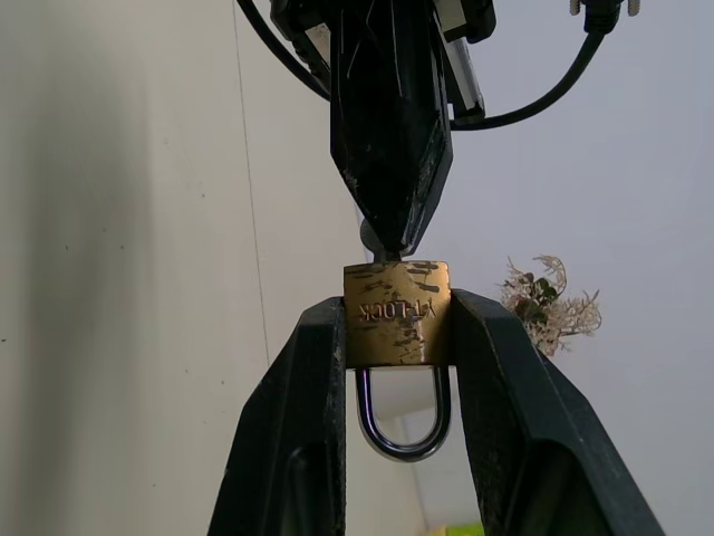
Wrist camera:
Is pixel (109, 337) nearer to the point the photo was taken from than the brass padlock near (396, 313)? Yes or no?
no
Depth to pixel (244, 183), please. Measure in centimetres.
about 39.3 centimetres
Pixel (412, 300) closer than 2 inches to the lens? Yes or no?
no
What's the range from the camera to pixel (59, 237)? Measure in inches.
about 8.1 inches
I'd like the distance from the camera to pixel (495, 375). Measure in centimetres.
about 6.9 centimetres
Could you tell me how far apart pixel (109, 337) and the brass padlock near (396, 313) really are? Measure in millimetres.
about 177 millimetres
